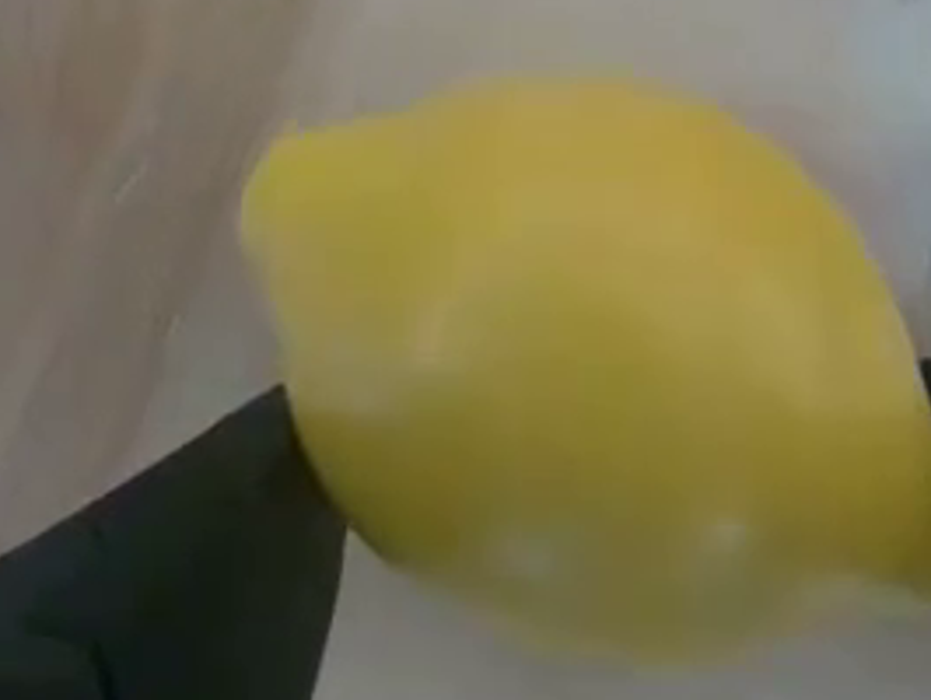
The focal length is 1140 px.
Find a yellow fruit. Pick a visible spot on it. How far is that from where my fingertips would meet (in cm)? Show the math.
Where the fingertips would meet: pixel (636, 403), depth ≈ 10.9 cm
Yellow fruit: pixel (617, 428), depth ≈ 7.9 cm
Ahead = object depth - fingertip depth = 7.9 - 10.9 = -3.0 cm
Right of the fingertips ≈ -0.4 cm
Down from the fingertips ≈ -0.3 cm
Straight-line distance = sqrt(ahead^2 + right^2 + down^2) = sqrt((-3.0)^2 + (-0.4)^2 + (-0.3)^2) = 3.0 cm
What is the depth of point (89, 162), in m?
0.115
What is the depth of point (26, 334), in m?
0.116
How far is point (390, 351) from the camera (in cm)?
8.2
